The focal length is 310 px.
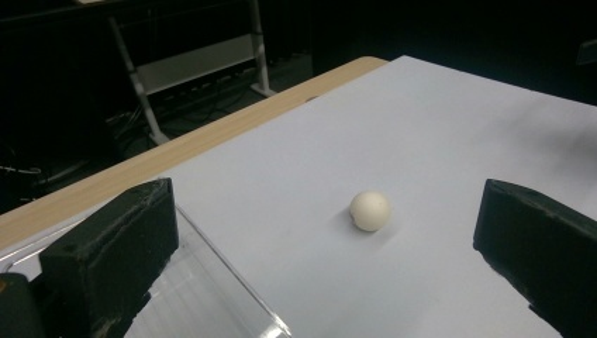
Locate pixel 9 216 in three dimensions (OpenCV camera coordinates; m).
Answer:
(-0.370, 0.060, 0.388)

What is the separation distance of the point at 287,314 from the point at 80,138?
1.395 m

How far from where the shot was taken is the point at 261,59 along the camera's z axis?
1.892m

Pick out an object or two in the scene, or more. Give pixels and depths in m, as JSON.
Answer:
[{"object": "ball", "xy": [369, 210], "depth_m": 0.292}]

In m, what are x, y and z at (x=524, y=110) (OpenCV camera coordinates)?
(0.354, -0.092, 0.475)

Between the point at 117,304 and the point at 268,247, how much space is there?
9.91 inches

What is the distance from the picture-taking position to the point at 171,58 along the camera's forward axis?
5.260 feet

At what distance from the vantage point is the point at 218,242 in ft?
1.034

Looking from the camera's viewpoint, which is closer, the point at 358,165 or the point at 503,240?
the point at 503,240

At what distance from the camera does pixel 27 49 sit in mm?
1057

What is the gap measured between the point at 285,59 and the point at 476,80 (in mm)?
2043

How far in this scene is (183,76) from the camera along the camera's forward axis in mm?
1695

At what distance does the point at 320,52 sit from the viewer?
5.171 ft

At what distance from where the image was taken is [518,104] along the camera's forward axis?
48.8cm

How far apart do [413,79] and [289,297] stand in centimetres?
47.5

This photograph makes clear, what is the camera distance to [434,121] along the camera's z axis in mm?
465

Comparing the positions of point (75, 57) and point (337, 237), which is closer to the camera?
point (337, 237)

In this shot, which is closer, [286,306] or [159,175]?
[286,306]
